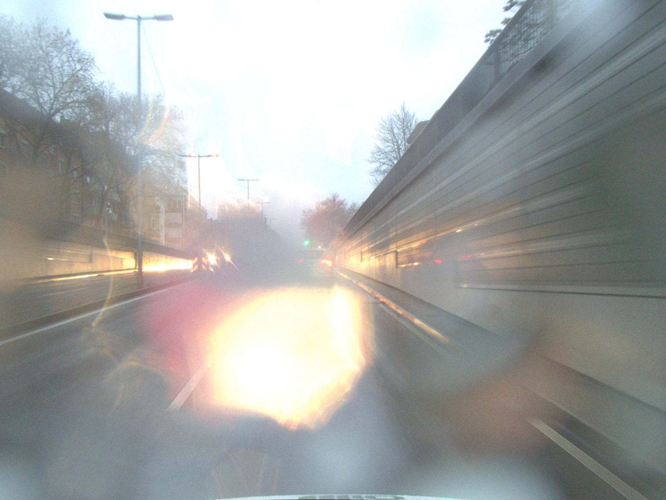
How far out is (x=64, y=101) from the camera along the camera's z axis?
48744mm

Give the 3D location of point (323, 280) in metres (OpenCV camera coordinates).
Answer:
(-0.34, 1.04, 24.47)

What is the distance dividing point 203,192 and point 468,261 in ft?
92.0

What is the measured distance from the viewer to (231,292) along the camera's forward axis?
1894 inches

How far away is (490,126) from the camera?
10.7 metres

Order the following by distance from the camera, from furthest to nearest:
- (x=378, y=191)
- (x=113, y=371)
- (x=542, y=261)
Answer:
1. (x=378, y=191)
2. (x=542, y=261)
3. (x=113, y=371)

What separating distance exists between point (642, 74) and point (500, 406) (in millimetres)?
3190

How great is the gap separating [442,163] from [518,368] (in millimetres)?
7180

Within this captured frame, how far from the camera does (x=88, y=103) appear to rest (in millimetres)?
49367

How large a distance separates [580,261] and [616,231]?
90 cm

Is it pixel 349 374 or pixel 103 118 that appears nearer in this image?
pixel 349 374

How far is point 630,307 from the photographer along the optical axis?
6192mm

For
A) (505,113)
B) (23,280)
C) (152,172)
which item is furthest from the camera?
(152,172)

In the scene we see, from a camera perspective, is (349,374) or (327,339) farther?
(327,339)

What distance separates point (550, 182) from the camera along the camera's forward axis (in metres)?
8.13

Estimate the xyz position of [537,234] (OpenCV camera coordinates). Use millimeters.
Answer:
(2624, -192, 8710)

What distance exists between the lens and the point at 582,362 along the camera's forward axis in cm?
729

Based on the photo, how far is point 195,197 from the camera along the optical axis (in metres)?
36.4

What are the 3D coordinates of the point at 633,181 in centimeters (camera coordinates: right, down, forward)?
(274, -60, 621)

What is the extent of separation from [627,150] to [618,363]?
190 centimetres

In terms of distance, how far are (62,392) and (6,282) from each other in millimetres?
27454

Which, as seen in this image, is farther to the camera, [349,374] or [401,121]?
[401,121]

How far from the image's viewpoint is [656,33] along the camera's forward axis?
5.73 meters
